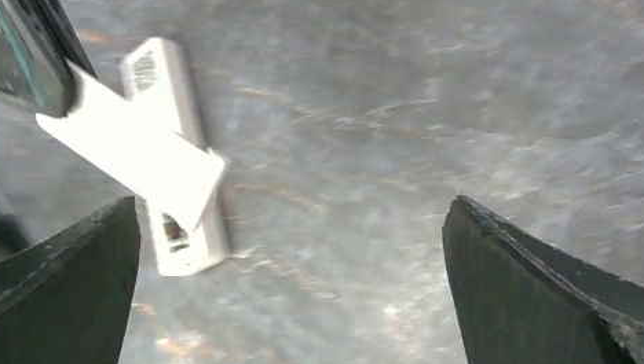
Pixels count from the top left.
> How far is the surface at 368,18 from where the picture was taken? No need to be exact.
Approximately 305 mm
> How far is the surface at 161,87 from where the picture was taken? No need to be exact.
Approximately 358 mm
> How far is the surface at 83,91 from where the picture was taken? No need to be exact.
Approximately 169 mm
> How far is the surface at 313,166 from where the picture was taken? No need to be exact.
Approximately 315 mm
> How far is the surface at 416,8 from where the picture was taken? No need to be exact.
Approximately 289 mm
> How far is the surface at 625,324 from where the picture was taken? No need to be exact.
Approximately 73 mm
